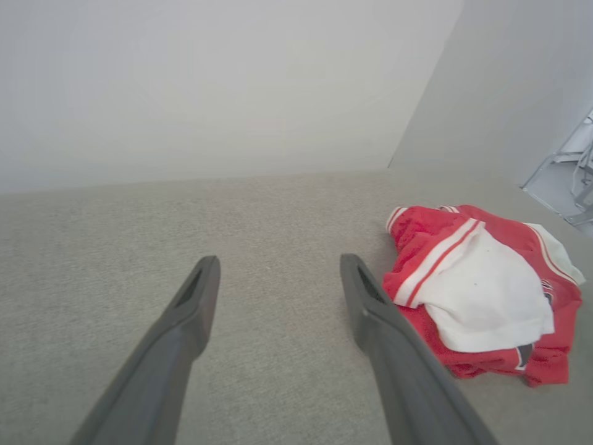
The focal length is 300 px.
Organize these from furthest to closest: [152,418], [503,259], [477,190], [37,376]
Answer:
1. [477,190]
2. [503,259]
3. [37,376]
4. [152,418]

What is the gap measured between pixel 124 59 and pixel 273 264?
1.135ft

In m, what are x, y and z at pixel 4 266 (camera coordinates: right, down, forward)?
(-0.270, 0.041, 0.261)

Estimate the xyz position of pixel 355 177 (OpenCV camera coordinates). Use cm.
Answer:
(9.6, -7.4, 50.2)

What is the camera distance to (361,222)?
1.329 ft

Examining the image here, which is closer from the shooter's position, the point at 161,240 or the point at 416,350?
the point at 416,350

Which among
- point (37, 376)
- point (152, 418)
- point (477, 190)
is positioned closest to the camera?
point (152, 418)

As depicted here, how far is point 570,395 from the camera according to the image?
0.295 m

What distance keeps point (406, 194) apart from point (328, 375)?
1.079 feet

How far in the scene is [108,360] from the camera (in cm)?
22.0

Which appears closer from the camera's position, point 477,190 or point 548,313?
point 548,313

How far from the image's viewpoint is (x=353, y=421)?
0.757 ft

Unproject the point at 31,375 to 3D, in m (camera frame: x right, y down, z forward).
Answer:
(-0.188, 0.109, 0.202)

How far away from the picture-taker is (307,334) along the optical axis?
0.268 metres

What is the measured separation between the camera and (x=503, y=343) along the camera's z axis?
23.4cm

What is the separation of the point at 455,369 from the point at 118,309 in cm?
29.1

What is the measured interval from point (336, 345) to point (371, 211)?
0.214 m

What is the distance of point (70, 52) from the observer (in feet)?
1.170

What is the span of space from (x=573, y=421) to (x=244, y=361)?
0.310 metres

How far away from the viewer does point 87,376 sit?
210 mm

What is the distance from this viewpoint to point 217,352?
241mm

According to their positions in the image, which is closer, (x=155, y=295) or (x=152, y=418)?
(x=152, y=418)

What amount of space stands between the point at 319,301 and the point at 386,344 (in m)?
0.228
